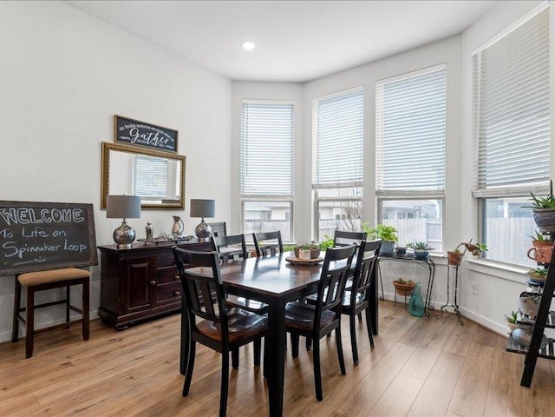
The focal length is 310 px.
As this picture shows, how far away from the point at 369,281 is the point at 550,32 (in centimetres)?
264

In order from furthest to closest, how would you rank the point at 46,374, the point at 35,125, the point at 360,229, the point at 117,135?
1. the point at 360,229
2. the point at 117,135
3. the point at 35,125
4. the point at 46,374

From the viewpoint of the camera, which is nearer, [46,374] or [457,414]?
[457,414]

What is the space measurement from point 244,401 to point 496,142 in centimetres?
343

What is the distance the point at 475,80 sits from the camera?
3510 millimetres

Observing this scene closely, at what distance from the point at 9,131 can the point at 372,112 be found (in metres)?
4.16

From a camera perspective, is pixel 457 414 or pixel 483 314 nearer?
pixel 457 414

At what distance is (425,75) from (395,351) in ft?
11.0

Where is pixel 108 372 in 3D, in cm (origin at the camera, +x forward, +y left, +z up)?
(236, 128, -124)

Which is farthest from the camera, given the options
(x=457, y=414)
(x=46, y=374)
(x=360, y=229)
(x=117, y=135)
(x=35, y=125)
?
(x=360, y=229)

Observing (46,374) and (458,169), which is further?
(458,169)

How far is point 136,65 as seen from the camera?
380 cm

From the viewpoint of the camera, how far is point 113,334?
121 inches

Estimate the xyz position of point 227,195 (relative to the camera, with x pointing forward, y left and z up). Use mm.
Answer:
(4973, 798, 215)

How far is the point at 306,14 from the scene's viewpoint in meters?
3.35

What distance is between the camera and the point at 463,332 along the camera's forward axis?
3.14 meters

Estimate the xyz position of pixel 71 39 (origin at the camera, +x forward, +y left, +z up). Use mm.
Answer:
(3244, 2151, 1761)

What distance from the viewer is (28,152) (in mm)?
2965

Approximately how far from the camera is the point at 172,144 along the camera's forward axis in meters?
4.20

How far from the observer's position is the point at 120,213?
3148 mm

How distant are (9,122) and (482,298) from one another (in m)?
5.01

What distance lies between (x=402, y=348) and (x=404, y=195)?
2068 millimetres

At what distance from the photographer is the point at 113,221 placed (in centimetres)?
359
